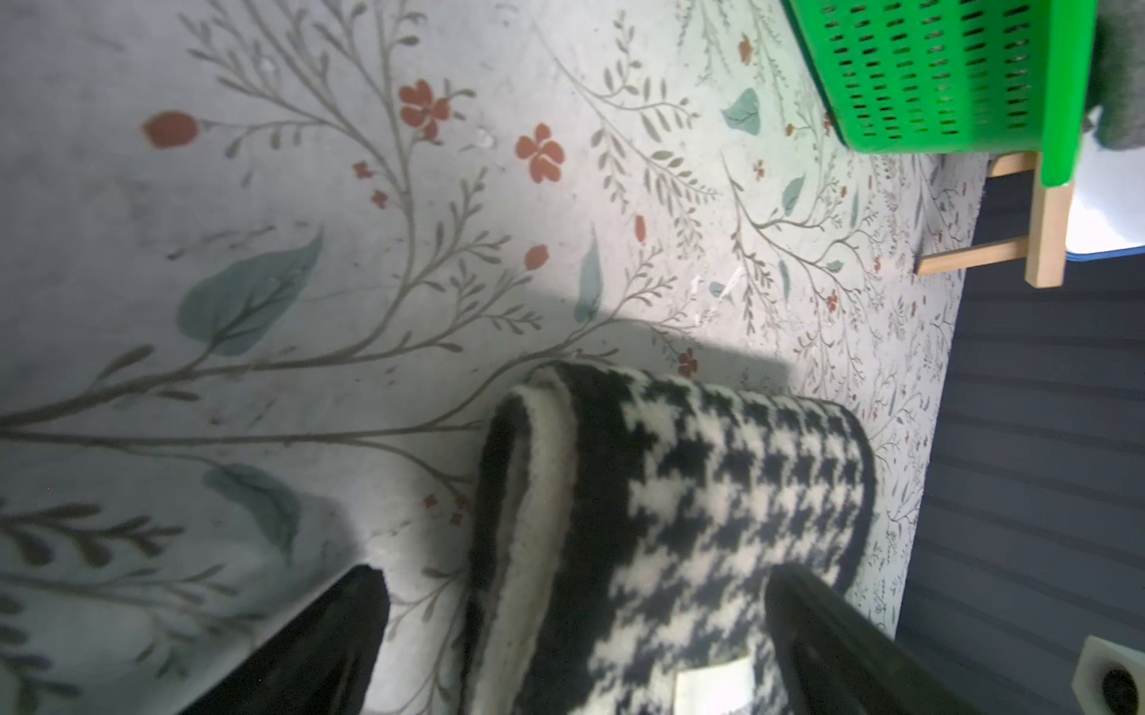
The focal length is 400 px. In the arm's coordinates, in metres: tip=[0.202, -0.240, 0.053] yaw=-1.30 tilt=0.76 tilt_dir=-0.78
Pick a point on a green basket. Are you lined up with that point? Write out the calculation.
Green basket: at (936, 72)
Spot straight below the gripper: (572, 582)
Error right in the image ≈ 0.198 m
Error up in the image ≈ 0.159 m
Image right, in the arm's axes = (cos(yaw), sin(yaw)) = (cos(-1.30), sin(-1.30)) = (0.267, -0.964)
Image up, in the arm's axes = (-sin(yaw), cos(yaw)) = (0.964, 0.267)
Move = error right × image right + error up × image up = 0.198 × (0.267, -0.964) + 0.159 × (0.964, 0.267) = (0.206, -0.148) m
Goal = tip + move = (0.202, -0.240) + (0.206, -0.148) = (0.408, -0.388) m
Distance to move = √(0.206² + (-0.148)²) = 0.254 m
Lined up (within 0.02 m)? 0.254 ≥ 0.02, so no
